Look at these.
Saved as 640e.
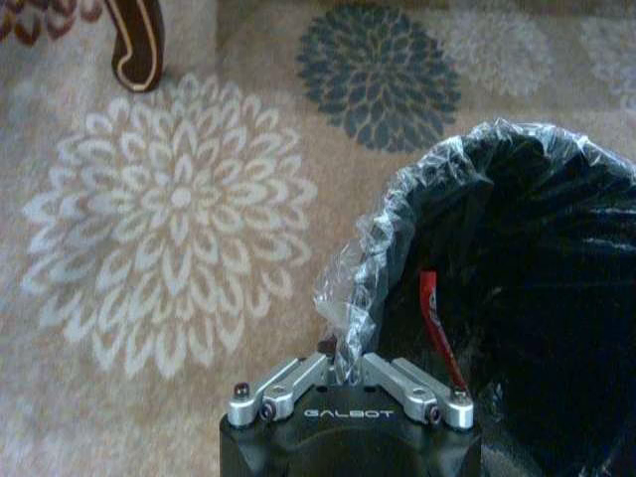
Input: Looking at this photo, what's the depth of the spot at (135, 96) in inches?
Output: 23.5
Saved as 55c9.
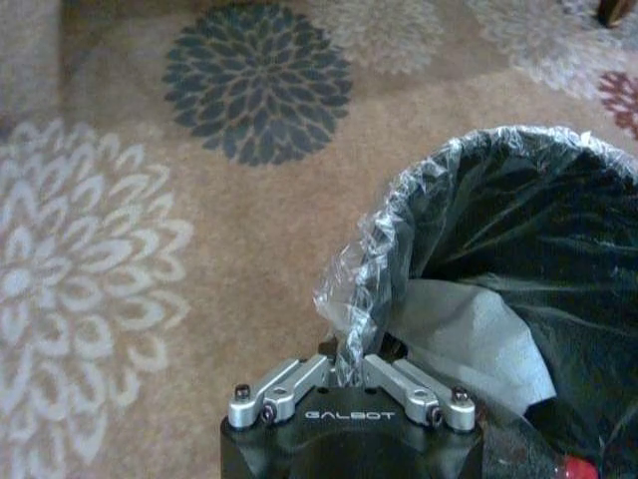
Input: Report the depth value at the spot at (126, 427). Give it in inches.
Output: 15.2
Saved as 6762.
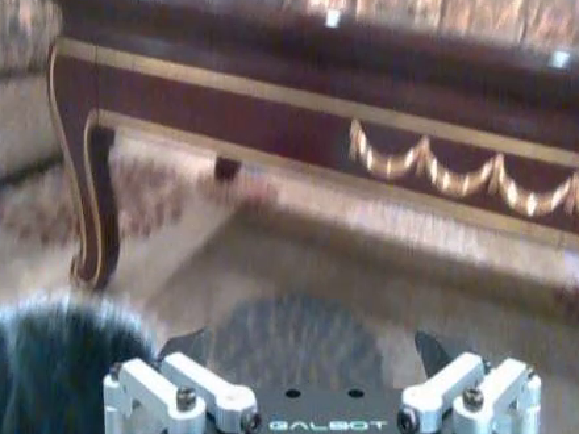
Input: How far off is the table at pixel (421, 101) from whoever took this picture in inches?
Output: 25.4
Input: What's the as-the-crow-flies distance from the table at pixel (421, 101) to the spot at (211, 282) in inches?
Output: 23.8
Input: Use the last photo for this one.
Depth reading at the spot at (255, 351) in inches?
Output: 34.1
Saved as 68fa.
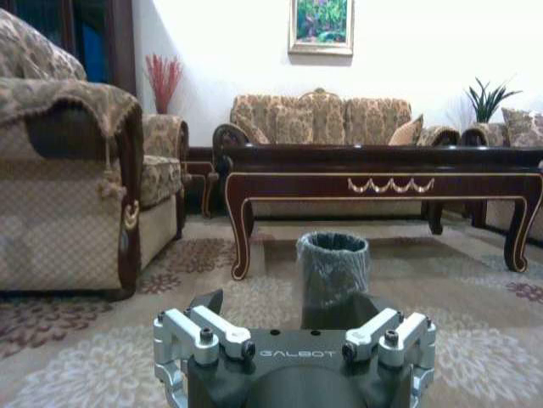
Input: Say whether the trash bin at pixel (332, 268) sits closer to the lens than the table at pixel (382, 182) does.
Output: yep
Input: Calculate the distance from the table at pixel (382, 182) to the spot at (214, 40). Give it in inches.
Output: 100.2
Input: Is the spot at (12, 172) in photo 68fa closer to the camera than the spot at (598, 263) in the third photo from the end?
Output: nope
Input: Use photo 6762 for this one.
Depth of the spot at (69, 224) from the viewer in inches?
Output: 45.6
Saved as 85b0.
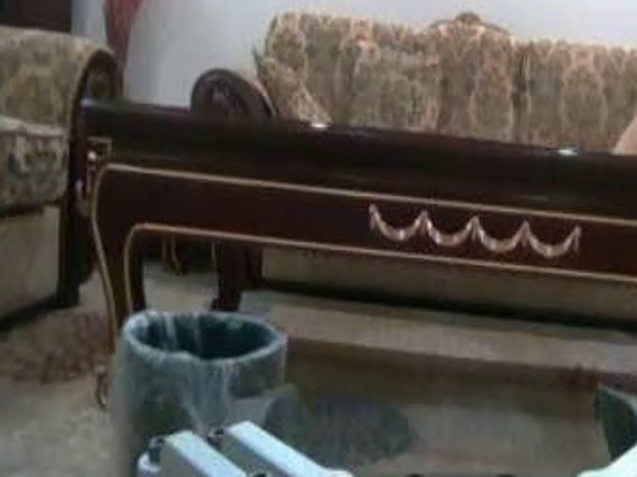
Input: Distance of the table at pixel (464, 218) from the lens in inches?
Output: 50.7
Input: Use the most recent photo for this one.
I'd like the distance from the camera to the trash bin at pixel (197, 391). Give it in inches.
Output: 32.6
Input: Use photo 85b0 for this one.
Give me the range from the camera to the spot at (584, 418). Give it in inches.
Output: 59.1
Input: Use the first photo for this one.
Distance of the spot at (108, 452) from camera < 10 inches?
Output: nope
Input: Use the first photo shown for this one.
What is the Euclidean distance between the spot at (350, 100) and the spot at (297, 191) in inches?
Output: 8.1
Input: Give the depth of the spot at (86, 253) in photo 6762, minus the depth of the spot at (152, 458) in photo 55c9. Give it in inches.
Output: 21.2
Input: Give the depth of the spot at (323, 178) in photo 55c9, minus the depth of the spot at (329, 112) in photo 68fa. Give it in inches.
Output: -97.5
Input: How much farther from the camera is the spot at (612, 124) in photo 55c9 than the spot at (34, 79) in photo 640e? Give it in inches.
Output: 6.7
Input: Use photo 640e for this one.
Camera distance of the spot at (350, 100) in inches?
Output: 26.1
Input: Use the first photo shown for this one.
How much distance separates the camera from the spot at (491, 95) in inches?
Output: 28.5
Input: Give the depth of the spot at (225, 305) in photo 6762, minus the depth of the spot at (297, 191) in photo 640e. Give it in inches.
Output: 15.9
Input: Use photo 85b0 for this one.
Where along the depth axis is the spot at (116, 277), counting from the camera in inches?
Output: 55.5
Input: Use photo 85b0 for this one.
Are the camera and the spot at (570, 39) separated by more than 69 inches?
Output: yep
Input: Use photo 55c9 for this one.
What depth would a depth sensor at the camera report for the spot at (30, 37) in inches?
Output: 23.3
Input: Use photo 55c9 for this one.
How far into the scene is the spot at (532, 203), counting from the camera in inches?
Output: 8.9
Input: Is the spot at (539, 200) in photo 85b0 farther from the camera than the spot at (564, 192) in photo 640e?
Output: yep
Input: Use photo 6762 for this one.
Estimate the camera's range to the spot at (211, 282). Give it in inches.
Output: 40.7
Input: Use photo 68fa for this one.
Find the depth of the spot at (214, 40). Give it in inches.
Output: 124.0
